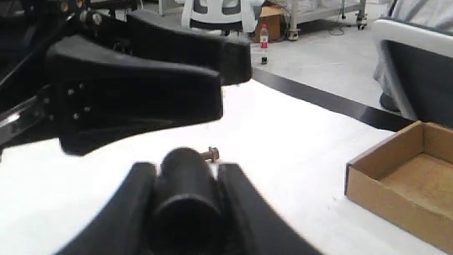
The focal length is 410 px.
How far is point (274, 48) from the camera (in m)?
3.39
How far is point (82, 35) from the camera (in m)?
0.23
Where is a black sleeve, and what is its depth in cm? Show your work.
Pixel: (185, 218)
Endpoints: (151, 209), (222, 209)
Apparent span = 222 − 151 = 71 px
Real span ≈ 1.6 cm
Depth = focal length × real span ÷ apparent span = 410 × 1.6 ÷ 71 = 9.2 cm
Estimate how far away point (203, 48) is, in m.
0.23
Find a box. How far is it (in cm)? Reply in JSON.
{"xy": [406, 177], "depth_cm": 46.8}
